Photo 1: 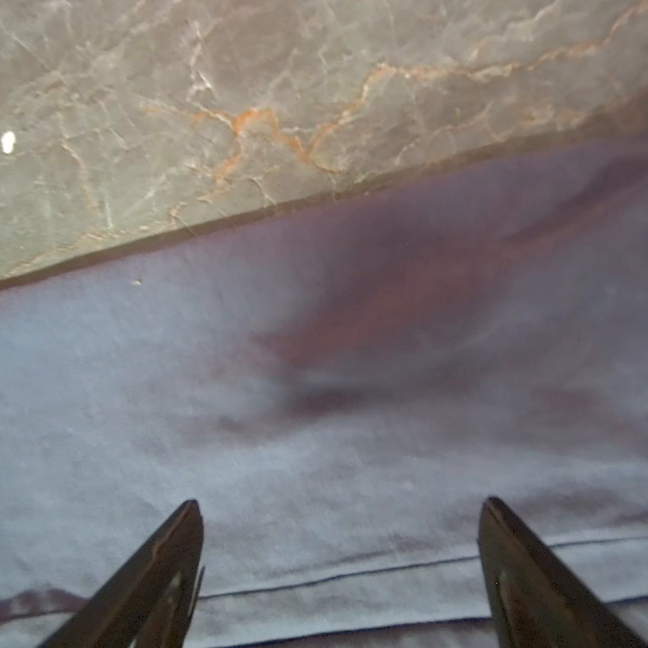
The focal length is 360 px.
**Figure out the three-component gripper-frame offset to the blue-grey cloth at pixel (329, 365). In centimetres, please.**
0.1 cm left, 1.3 cm up, 4.9 cm forward

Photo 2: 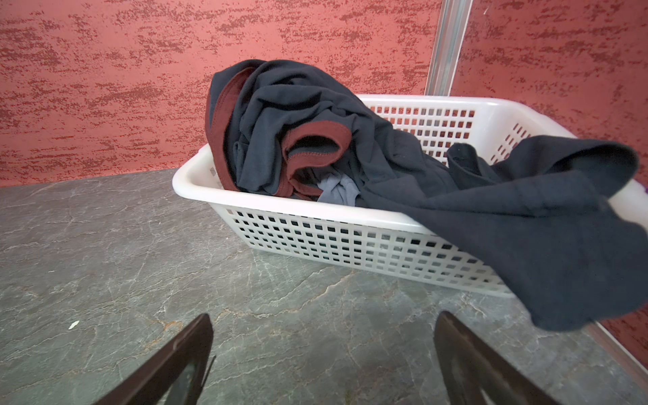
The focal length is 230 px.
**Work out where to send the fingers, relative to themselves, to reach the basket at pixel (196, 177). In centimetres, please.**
11.2 cm left, 0.7 cm up, 13.6 cm forward

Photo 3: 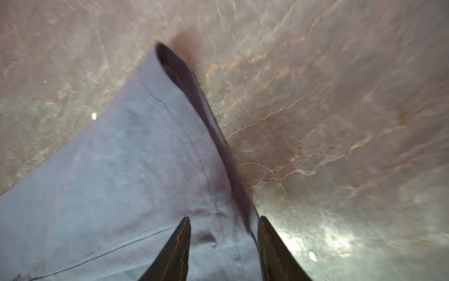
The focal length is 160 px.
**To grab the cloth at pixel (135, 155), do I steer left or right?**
left

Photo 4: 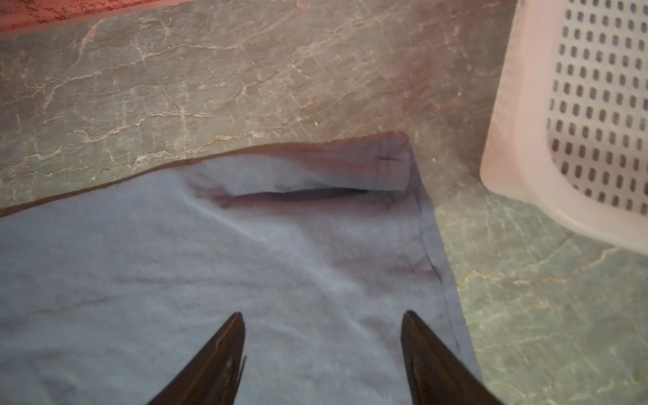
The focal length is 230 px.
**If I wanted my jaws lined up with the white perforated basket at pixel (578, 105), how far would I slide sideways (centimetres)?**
21.5 cm right

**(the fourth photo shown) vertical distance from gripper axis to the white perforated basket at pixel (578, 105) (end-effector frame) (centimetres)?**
6.7 cm up

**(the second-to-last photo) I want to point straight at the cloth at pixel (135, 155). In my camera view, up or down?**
up

